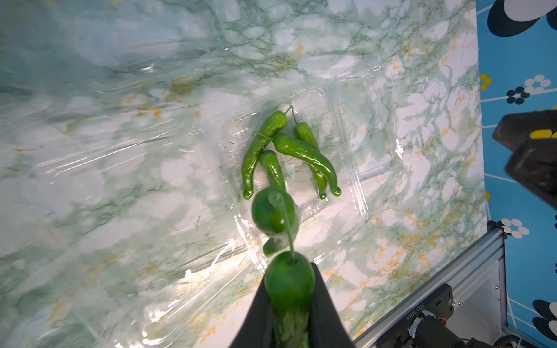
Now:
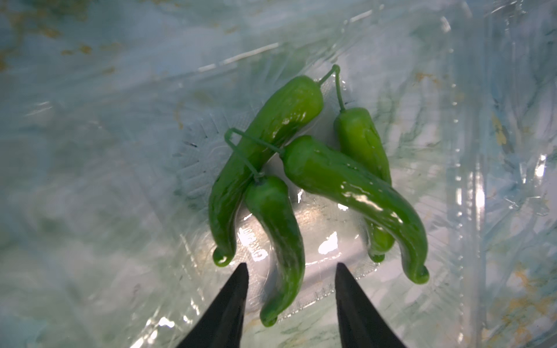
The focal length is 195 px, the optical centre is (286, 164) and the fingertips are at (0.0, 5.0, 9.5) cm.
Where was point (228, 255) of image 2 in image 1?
[250, 192]
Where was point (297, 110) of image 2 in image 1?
[277, 123]
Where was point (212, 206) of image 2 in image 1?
[244, 166]
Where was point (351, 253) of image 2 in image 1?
[310, 199]
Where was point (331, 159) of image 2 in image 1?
[293, 140]
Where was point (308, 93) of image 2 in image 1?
[281, 117]
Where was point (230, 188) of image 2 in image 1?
[252, 157]
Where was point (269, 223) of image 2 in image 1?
[268, 168]
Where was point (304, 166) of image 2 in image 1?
[282, 143]
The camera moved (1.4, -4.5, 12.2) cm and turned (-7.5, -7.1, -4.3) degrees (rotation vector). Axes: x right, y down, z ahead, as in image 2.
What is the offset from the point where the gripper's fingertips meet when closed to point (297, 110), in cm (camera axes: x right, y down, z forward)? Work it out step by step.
Match in image 1: (277, 123)
Lens distortion: small, but non-square pixels can throw off triangulation
Depth ≈ 9.1 cm
Right of the camera = (x − centre x) × depth / focal length = (297 − 286) × 9.1 / 195 = 0.5 cm
Down from the camera = (y − centre y) × depth / focal length = (110 − 164) × 9.1 / 195 = -2.5 cm
Offset = (right, down, depth) − fingertips = (0.5, -2.5, 9.1) − (0.0, 5.0, 9.5) = (0.5, -7.5, -0.4) cm
Between the fingers? no
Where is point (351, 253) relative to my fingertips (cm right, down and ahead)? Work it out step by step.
Match in image 1: (310, 199)
Lens distortion: small
Without the rotation = (310, 199) rotated by (7.5, 7.1, 4.3) degrees = (333, 176)
Disparity in y = 176 − 253 = -77 px
Pixels from centre = 176 − 164 = 12 px
Depth = (focal length × move down − pixels from centre × move ahead) / disparity = (195 × (-4.5) − 12 × 12.2) / (-77) = (-877.5 − 146.4) / (-77) = -1023.9 / (-77) = 13.3 cm
Right of the camera ≈ 4.4 cm
Down from the camera ≈ 5.7 cm
Offset = (right, down, depth) − fingertips = (4.4, 5.7, 13.3) − (0.0, 5.0, 9.5) = (4.4, 0.7, 3.8) cm
Between the fingers? no
